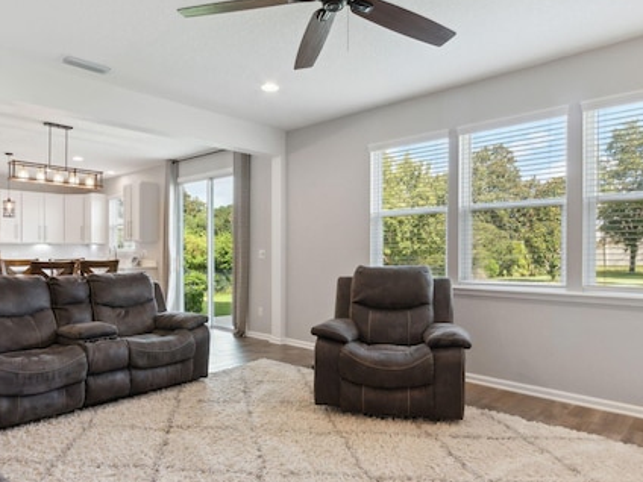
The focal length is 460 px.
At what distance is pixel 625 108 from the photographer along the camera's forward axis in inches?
141

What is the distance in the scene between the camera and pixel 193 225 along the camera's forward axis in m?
7.29

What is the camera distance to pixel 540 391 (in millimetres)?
3827

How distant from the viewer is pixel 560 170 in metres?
3.87

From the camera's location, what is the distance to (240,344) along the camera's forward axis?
5.60 meters

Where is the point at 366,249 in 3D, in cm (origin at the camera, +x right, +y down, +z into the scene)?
(47, 10, 504)

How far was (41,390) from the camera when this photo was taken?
293cm

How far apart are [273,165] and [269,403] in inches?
131

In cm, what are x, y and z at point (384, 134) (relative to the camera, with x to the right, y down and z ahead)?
(65, -112, 493)

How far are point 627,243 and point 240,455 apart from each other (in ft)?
10.3

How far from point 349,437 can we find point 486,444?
2.66 feet

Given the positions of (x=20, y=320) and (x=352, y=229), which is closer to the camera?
(x=20, y=320)

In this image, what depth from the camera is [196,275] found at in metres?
7.27

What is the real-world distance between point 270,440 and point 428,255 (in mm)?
2553

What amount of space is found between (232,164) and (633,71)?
4576mm

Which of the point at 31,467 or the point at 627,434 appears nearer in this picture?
the point at 31,467

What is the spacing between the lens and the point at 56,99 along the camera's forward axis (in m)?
3.80

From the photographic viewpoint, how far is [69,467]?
7.57ft

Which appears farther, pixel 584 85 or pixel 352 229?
pixel 352 229

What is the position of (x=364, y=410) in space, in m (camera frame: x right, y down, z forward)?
(0.29, 1.17, 3.15)

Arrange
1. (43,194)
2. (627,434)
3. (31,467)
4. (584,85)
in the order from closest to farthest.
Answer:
(31,467), (627,434), (584,85), (43,194)

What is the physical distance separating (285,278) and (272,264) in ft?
0.92

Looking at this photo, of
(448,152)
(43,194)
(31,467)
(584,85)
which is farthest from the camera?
(43,194)
